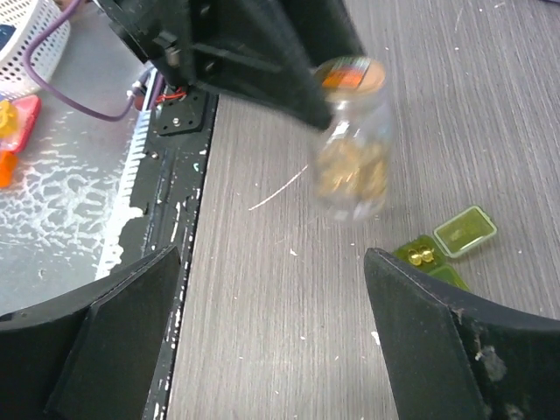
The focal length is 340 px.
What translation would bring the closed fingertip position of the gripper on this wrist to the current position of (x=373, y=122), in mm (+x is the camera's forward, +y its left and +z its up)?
(34, -55, 67)

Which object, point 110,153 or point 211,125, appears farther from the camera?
point 110,153

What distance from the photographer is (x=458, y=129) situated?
1.067ft

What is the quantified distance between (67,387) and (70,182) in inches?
19.57

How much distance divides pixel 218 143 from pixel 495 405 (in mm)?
399

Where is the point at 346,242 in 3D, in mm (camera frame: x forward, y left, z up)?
(320, -66, -27)

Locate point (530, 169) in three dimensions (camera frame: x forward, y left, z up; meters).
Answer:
(0.289, -0.217, 0.038)

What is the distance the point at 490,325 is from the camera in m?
0.063

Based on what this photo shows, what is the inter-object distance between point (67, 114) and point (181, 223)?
343 mm

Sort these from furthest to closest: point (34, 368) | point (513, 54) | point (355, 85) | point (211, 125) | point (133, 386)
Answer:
1. point (211, 125)
2. point (513, 54)
3. point (355, 85)
4. point (133, 386)
5. point (34, 368)

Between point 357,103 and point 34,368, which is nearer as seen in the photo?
point 34,368

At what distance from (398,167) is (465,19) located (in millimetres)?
194

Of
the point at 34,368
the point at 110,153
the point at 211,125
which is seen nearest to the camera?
the point at 34,368

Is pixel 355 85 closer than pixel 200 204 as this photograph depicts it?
Yes

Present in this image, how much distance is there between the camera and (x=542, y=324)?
6.6 cm

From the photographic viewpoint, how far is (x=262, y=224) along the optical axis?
0.360 metres

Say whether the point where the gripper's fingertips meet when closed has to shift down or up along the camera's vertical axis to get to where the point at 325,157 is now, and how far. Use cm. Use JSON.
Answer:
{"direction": "up", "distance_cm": 5.0}

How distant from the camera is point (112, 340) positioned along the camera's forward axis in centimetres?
9.2

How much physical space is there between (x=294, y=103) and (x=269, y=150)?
0.711ft

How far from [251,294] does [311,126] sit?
19.9 centimetres

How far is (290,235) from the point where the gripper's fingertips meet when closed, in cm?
19.5

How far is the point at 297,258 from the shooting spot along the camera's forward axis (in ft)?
1.087

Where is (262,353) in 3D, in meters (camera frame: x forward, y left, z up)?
(0.307, 0.011, -0.125)

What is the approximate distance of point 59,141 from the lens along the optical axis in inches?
21.40

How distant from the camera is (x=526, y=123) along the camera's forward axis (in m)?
0.305

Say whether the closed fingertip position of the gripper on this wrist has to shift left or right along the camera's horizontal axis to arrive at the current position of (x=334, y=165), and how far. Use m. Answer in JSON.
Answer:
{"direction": "right", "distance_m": 0.037}

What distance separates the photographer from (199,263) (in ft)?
1.205
